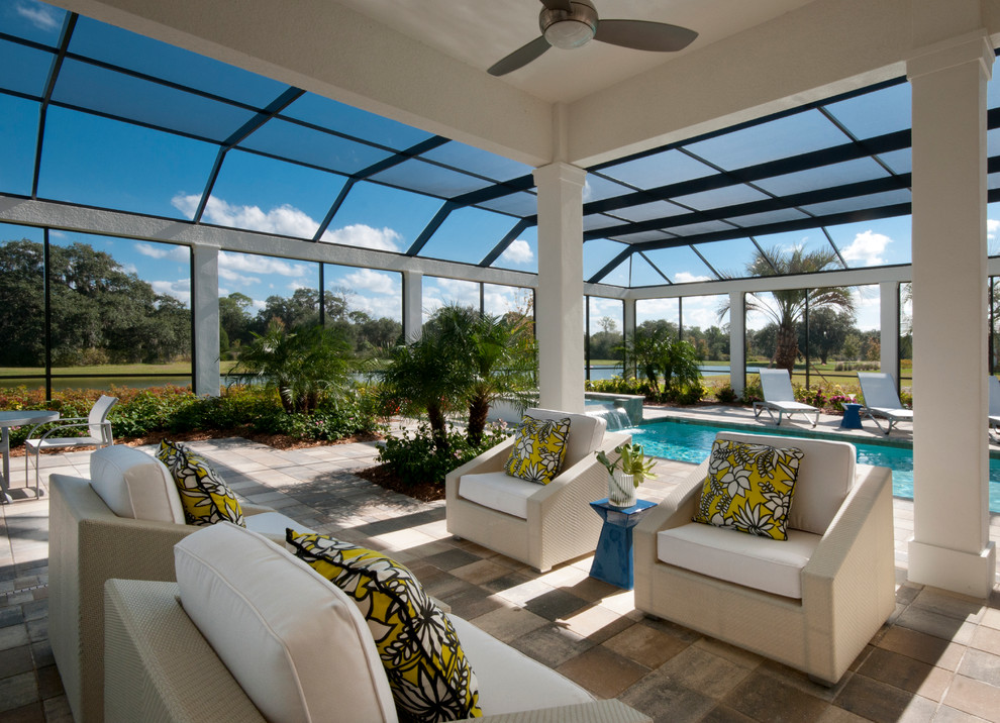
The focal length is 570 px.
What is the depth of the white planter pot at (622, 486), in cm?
325.6
